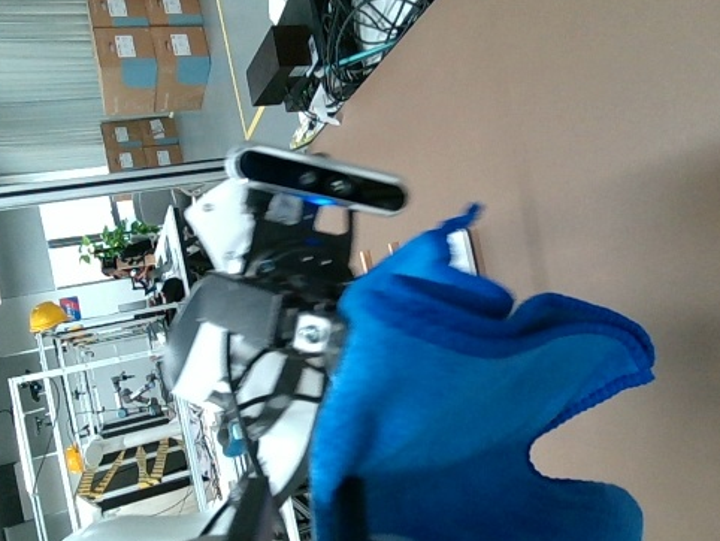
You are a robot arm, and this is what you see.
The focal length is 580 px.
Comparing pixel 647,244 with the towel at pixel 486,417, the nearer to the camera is the towel at pixel 486,417.
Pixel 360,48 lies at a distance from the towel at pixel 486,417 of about 100 cm.
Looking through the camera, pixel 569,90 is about 58 cm away.
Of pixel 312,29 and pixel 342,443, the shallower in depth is pixel 342,443.
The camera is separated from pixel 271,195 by 32 cm.
